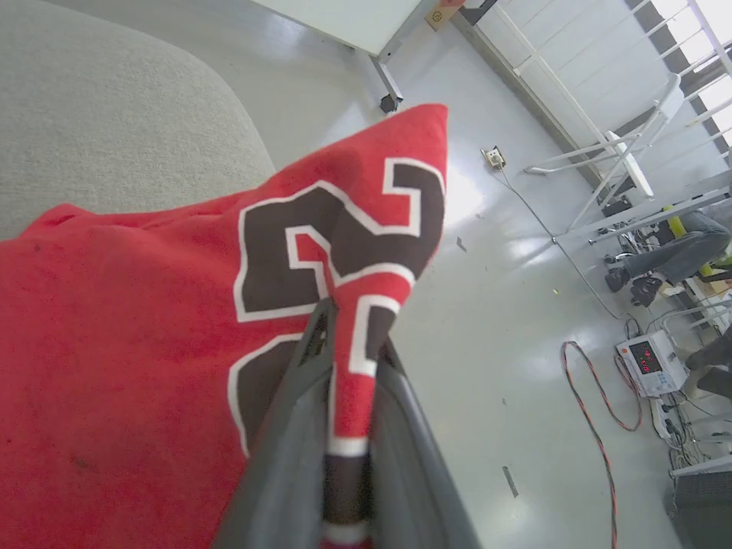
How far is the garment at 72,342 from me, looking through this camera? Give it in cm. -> approximately 14.3 centimeters
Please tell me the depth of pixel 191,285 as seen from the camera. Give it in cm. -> approximately 14.1 centimeters
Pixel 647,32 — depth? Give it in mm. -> approximately 2673 millimeters
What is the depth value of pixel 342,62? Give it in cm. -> approximately 131.2 centimeters
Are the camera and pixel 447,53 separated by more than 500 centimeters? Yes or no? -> no
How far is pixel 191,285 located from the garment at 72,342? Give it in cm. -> approximately 5.7 centimeters
